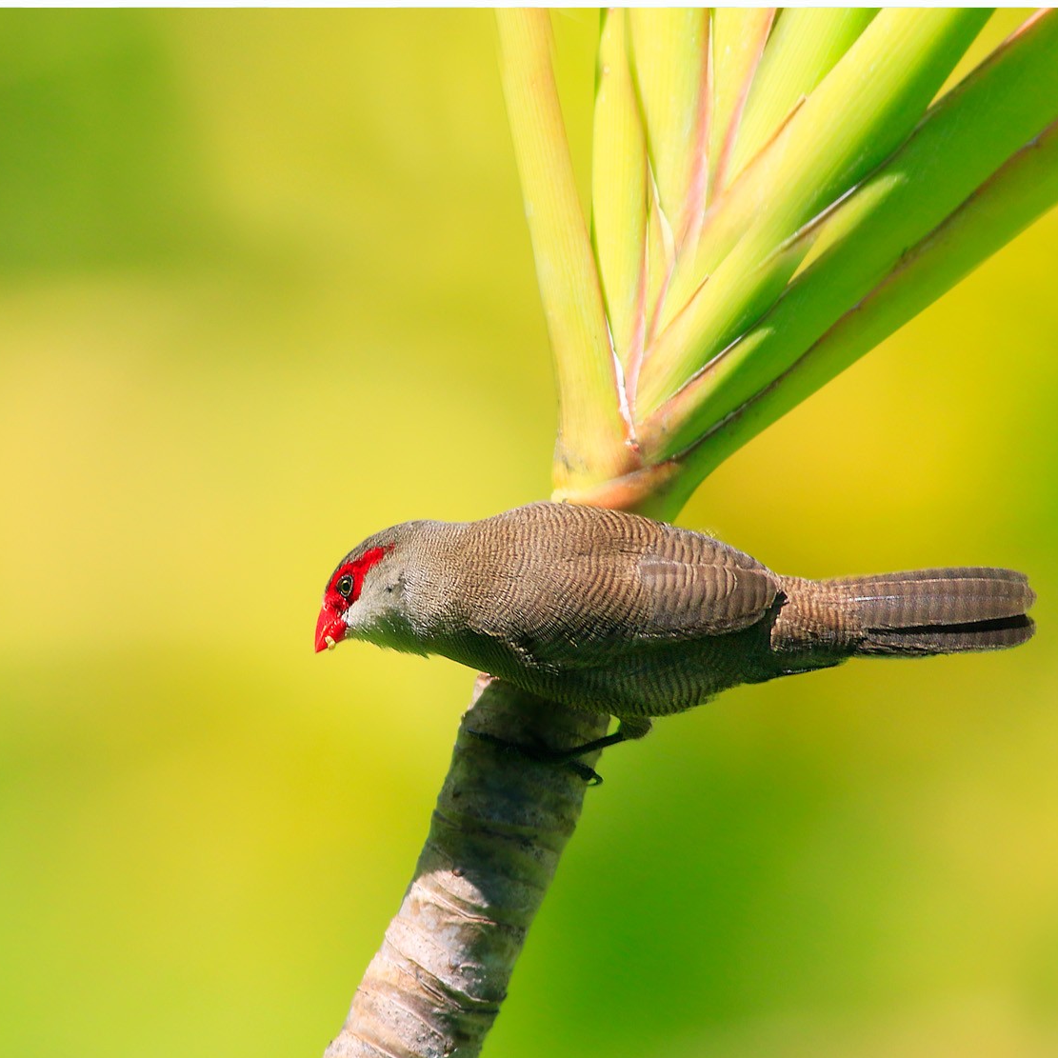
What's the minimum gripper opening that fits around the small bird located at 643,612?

3.3 centimetres

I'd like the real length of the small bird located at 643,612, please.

10.8 centimetres

